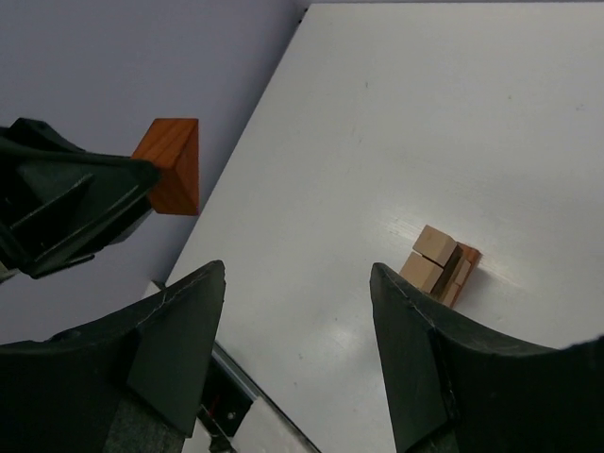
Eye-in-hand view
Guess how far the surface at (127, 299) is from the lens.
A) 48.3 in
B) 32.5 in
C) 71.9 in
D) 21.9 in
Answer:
B)
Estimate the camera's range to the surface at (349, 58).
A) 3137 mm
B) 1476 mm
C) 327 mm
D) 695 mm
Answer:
D)
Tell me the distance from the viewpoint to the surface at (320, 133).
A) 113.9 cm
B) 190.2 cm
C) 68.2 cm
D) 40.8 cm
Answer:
C)
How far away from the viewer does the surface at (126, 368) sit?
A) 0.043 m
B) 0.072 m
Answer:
B)
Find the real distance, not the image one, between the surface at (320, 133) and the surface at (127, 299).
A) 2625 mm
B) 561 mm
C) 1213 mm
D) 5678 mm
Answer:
B)
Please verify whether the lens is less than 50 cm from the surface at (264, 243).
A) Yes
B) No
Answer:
B)
